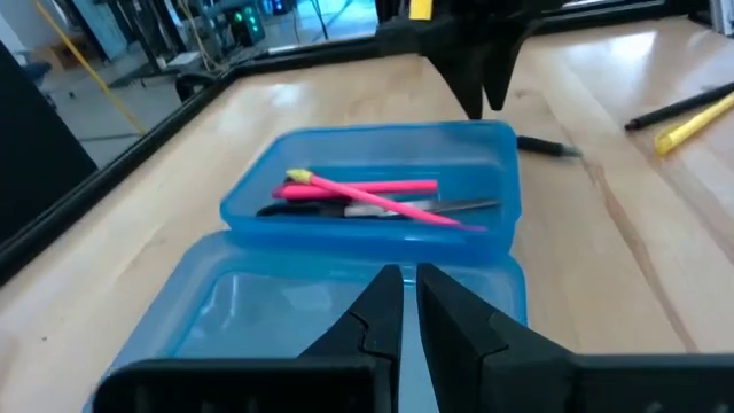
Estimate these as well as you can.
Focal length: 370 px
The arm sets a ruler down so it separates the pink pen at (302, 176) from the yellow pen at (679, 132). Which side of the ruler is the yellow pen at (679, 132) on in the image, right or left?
right

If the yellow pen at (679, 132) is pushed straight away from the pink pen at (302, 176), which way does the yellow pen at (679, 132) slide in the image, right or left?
right

